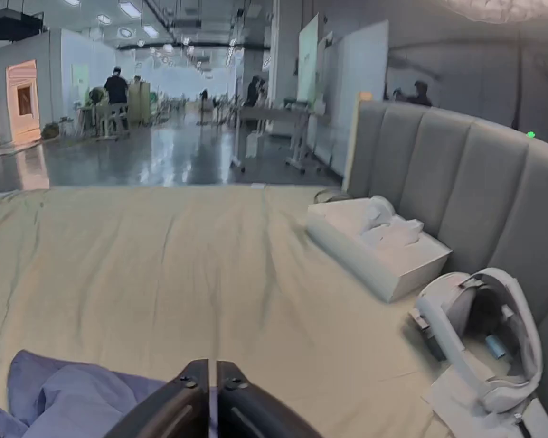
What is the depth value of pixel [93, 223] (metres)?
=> 0.558
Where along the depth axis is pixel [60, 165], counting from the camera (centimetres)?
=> 294.6
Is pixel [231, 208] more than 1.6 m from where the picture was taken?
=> no
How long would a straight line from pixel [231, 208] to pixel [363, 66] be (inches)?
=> 106.0
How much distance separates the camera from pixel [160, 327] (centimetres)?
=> 32.4
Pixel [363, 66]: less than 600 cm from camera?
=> yes
